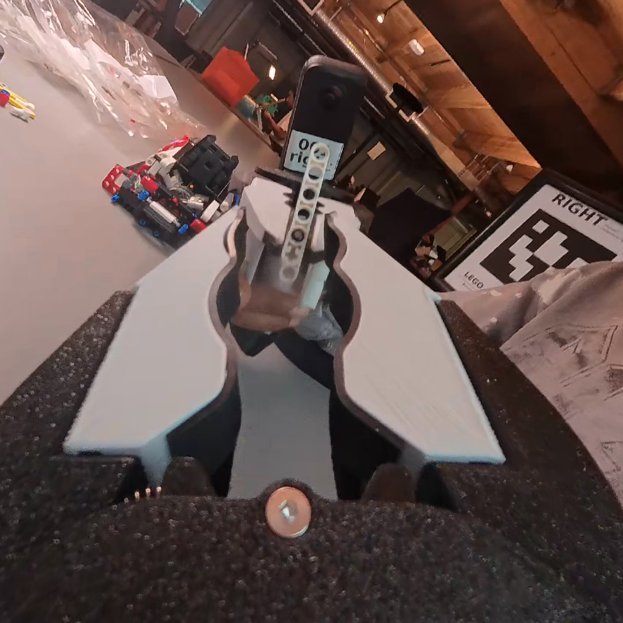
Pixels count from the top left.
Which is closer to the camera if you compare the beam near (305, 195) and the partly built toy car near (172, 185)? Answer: The beam.
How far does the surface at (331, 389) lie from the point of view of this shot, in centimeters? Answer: 41.8 cm.
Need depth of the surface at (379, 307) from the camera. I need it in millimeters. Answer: 93 mm.
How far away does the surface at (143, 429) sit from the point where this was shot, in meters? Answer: 0.067 m.
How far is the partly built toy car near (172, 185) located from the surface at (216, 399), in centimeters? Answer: 36.5 cm.
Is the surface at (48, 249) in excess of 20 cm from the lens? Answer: Yep.
